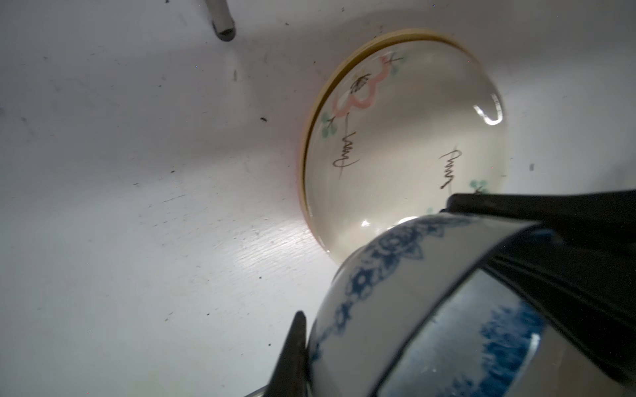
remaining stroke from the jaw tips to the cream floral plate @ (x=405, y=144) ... 14.0 cm
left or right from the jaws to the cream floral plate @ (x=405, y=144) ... right
